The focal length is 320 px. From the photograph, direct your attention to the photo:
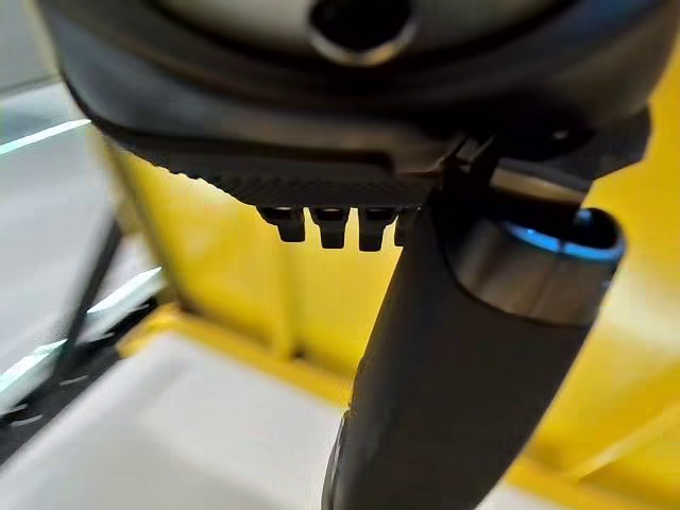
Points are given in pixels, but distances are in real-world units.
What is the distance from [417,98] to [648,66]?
33mm

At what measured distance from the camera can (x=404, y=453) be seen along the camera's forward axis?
0.076 m

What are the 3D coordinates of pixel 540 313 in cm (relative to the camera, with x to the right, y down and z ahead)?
(3.0, 0.8, 5.3)

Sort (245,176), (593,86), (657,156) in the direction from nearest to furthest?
(593,86), (245,176), (657,156)

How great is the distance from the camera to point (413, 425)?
0.233 ft

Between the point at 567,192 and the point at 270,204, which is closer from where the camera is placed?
the point at 567,192

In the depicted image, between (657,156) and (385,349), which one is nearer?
(385,349)

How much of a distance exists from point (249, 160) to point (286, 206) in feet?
0.091

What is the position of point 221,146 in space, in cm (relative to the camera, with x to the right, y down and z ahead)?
(-2.5, -2.3, 6.1)

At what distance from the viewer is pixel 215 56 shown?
4.9 cm

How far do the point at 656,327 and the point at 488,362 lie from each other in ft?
0.588

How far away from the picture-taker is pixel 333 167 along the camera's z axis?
6.1cm

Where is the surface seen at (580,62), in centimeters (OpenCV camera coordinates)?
(3.1, -2.8, 4.4)

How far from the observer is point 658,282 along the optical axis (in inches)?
6.36

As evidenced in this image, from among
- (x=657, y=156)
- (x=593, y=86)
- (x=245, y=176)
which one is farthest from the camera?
(x=657, y=156)

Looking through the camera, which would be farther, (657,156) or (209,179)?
(657,156)

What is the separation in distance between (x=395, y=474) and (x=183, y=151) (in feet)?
0.288

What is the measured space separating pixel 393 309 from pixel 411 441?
3.1 cm

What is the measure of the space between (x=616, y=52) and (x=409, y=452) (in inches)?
3.22

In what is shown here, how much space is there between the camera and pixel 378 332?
0.251 feet

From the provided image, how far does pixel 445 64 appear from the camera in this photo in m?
0.046

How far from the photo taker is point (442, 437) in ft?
0.233

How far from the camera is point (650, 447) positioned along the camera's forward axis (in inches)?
8.21
